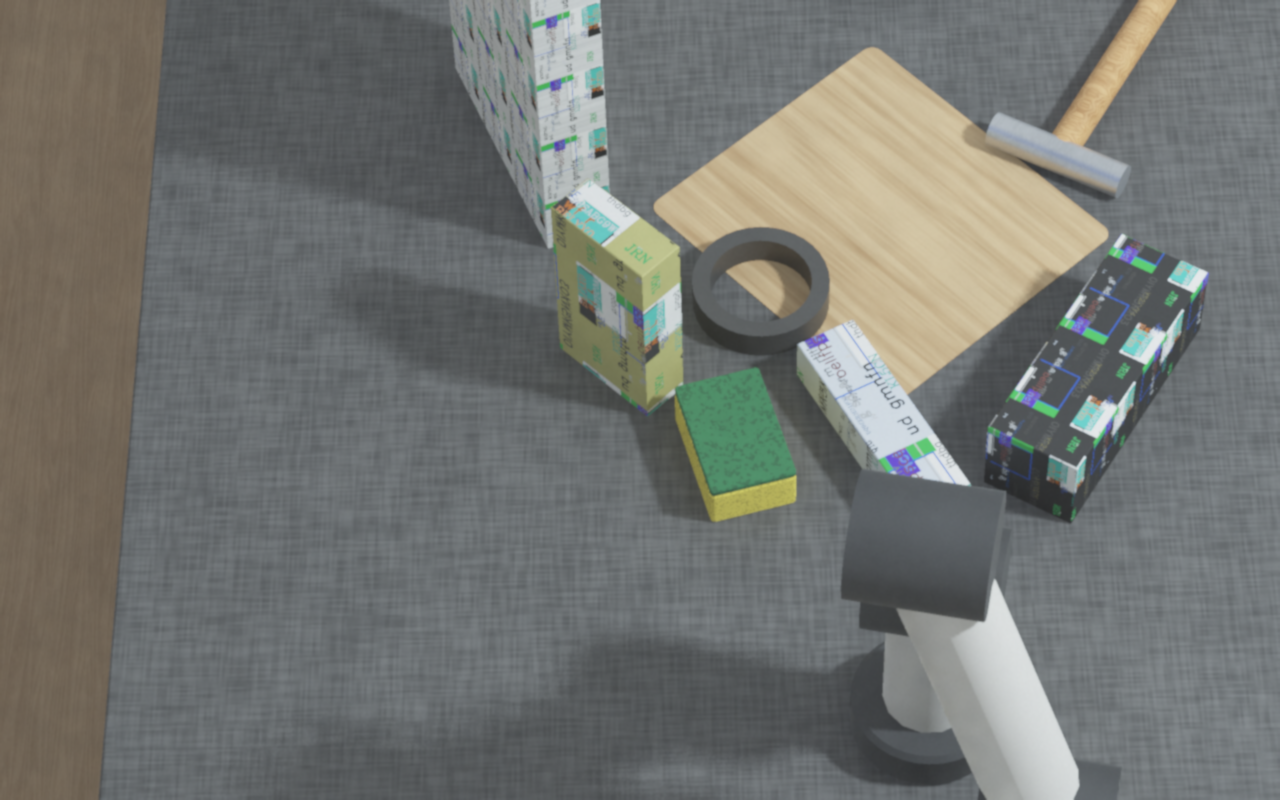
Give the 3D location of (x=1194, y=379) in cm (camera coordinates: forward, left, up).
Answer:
(287.6, -40.7, 1.5)

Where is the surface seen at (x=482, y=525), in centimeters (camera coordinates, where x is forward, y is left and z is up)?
(281.6, 11.3, -9.0)

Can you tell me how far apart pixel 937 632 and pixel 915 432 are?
1.380ft

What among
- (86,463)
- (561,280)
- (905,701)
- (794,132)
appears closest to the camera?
(905,701)

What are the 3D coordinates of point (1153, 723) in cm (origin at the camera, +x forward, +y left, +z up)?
(270.6, -35.5, -22.3)

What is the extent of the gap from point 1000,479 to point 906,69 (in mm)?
403

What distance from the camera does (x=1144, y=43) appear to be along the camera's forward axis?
9.979 ft

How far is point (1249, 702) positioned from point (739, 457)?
0.398 m

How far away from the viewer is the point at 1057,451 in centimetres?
275.7

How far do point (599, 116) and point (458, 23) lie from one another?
19.3cm

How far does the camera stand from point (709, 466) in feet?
9.166

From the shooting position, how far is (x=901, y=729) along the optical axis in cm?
266.8

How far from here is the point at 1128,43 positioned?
3.033 metres

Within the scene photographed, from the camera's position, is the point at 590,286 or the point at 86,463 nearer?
the point at 590,286

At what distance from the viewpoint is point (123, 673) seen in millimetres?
2751

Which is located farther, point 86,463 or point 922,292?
point 86,463

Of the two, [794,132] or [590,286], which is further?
[794,132]

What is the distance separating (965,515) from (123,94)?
1915 mm

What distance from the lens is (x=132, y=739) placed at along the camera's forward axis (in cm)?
271.9

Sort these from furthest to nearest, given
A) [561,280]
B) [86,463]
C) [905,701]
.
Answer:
[86,463] → [561,280] → [905,701]

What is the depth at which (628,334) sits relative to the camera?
2.806 meters

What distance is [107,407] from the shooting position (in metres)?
3.847

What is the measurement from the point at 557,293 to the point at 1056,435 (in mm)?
379
